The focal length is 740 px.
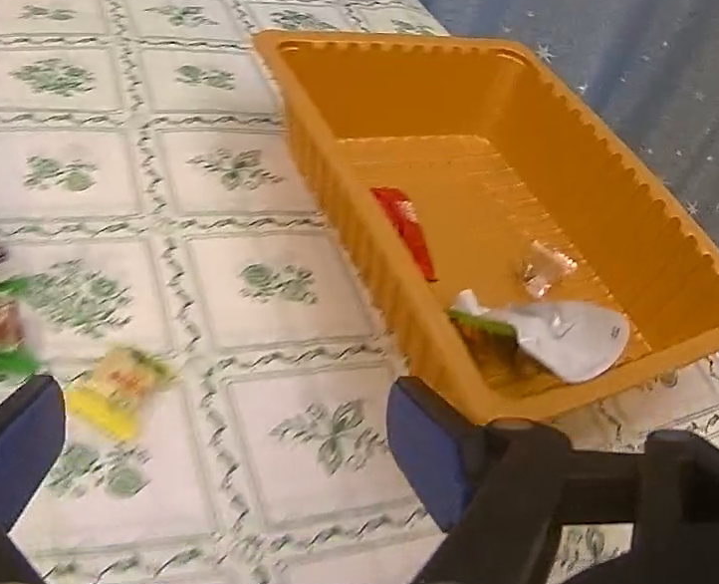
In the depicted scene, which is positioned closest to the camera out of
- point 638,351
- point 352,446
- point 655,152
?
point 352,446

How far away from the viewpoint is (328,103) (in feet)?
1.45

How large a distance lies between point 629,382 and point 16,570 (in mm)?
278

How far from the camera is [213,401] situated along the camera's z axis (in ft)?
1.00

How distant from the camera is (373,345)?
35.6cm

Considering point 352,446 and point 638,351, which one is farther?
point 638,351

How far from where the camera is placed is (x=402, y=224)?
15.24 inches

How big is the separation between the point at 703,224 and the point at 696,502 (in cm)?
130.0

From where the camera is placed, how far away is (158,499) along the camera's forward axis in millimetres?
269

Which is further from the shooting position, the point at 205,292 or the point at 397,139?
the point at 397,139

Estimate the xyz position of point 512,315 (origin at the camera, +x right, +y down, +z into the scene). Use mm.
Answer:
(68, 11, 326)

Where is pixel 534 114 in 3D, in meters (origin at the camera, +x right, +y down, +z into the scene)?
(0.120, -0.116, 0.483)

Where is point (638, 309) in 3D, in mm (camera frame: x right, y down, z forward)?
(166, 13, 421)

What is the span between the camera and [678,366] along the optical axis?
1.035ft

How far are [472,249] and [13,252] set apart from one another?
25.0 centimetres

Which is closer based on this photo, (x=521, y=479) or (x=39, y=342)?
(x=521, y=479)

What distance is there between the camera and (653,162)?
1.22m

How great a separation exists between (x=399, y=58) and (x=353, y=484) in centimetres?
26.9

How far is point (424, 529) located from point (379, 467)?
0.109ft

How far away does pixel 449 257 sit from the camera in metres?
0.42

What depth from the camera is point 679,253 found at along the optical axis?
40.0cm

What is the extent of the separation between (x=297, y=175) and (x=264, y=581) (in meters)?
0.24

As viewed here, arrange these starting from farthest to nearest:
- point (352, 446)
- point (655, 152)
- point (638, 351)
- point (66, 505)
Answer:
point (655, 152) > point (638, 351) > point (352, 446) > point (66, 505)
